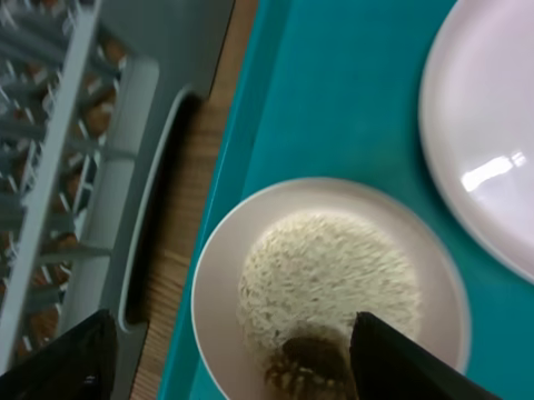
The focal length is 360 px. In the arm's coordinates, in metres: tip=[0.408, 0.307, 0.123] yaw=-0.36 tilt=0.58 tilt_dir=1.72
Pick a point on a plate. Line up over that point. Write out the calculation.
Plate: at (506, 106)
Spot straight below the gripper: (292, 277)
Error right in the picture: about 0.105 m
Error up in the picture: about 0.088 m
Picture right, in the arm's axes = (cos(yaw), sin(yaw)) = (cos(-0.36), sin(-0.36)) = (0.936, -0.352)
Picture up, in the arm's axes = (-sin(yaw), cos(yaw)) = (0.352, 0.936)
Move = error right * picture right + error up * picture up = 0.105 * (0.936, -0.352) + 0.088 * (0.352, 0.936) = (0.129, 0.045) m
Goal = tip + move = (0.408, 0.307) + (0.129, 0.045) = (0.537, 0.352) m
Distance to move = sqrt(0.129^2 + 0.045^2) = 0.137 m
Lined up already (within 0.02 m)? 0.137 >= 0.02, so no
